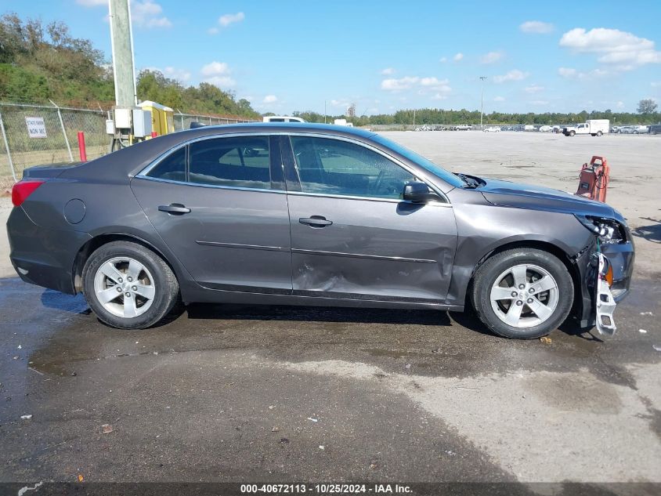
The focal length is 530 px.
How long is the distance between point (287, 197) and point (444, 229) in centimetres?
127

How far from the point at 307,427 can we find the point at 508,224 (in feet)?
7.32

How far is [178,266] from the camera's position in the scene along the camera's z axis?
14.4ft

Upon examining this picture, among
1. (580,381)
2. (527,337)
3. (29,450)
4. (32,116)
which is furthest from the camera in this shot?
(32,116)

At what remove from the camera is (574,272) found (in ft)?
14.0

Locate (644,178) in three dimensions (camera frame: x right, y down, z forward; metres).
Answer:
(9.74, -2.16, 16.30)

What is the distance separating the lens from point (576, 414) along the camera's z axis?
3.24m

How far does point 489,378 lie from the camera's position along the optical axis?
3.73 meters

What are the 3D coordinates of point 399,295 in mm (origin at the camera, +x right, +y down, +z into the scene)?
(562, 387, 4270)

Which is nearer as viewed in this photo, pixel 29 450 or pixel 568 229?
pixel 29 450

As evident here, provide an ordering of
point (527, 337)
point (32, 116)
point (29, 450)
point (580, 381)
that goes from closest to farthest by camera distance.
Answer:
point (29, 450) → point (580, 381) → point (527, 337) → point (32, 116)

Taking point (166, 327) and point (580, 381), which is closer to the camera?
point (580, 381)

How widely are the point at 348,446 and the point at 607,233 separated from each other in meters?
2.88

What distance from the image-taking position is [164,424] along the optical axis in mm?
3142

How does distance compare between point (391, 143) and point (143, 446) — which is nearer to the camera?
point (143, 446)

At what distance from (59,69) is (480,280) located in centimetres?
4581

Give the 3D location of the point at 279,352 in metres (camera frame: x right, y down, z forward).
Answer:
(-0.40, 0.82, 4.12)

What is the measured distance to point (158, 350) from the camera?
13.7 ft

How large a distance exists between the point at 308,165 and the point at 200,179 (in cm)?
92

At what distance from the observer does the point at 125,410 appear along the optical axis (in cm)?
329

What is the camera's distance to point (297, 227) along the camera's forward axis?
13.7ft

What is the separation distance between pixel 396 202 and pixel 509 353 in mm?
1479

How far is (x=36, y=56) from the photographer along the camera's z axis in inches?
1590
